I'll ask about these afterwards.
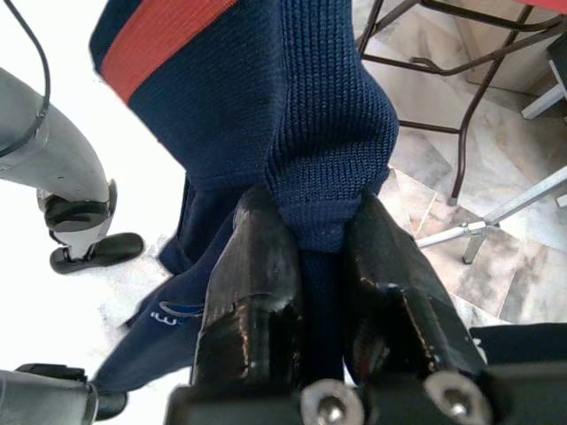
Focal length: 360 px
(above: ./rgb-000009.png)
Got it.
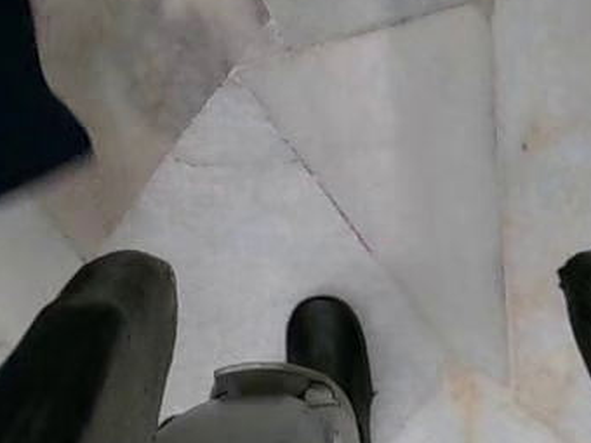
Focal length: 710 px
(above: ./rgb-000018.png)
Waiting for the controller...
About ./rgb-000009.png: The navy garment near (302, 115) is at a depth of 7.0 cm.
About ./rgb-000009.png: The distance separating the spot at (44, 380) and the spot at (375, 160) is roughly 41.7 cm.
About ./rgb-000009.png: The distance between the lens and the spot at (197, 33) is 8.2 cm.
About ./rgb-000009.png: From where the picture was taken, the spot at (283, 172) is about 7.3 cm away.
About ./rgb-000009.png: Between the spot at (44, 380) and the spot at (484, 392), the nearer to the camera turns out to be the spot at (484, 392).
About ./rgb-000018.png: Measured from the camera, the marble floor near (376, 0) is 63.3 cm away.
